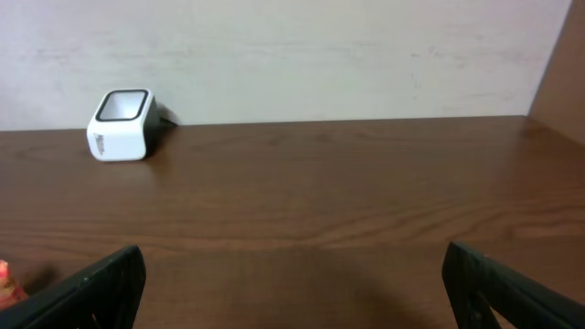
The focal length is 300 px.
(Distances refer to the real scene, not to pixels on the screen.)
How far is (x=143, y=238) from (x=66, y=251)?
78mm

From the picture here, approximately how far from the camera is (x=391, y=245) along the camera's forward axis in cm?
32.1

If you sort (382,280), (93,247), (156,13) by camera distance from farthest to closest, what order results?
(156,13) > (93,247) > (382,280)

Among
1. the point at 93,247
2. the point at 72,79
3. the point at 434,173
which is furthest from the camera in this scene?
the point at 72,79

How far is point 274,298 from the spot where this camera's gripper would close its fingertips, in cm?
19.5

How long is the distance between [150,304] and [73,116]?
19.60 inches

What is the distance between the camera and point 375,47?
0.560 meters

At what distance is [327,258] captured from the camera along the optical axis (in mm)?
307

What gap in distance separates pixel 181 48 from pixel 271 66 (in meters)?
0.166

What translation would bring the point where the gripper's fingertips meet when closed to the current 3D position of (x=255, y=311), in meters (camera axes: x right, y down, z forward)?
(-0.030, 0.094, 0.162)

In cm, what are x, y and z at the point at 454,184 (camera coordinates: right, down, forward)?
(23.5, 3.0, 42.0)

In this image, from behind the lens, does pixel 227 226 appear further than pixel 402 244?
Yes

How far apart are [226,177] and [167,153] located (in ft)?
0.450

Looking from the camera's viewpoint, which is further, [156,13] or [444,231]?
[156,13]

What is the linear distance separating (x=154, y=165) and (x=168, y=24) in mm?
253

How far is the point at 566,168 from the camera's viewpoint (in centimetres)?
45.3

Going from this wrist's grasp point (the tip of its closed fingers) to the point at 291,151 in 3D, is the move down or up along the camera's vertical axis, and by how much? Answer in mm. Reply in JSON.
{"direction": "up", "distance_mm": 55}

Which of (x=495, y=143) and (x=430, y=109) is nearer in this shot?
(x=495, y=143)

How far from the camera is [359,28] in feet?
1.776

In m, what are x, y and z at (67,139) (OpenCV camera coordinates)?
(-0.420, -0.045, 0.554)

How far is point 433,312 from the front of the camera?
25.4 cm

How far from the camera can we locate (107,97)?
50.1cm

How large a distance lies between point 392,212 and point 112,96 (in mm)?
485

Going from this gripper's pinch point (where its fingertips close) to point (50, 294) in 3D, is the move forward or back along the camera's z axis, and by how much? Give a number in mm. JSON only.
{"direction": "back", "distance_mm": 29}

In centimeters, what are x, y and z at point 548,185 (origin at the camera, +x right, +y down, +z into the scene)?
(36.6, 3.2, 41.5)

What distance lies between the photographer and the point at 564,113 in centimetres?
56.2

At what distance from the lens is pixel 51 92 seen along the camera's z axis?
0.561m
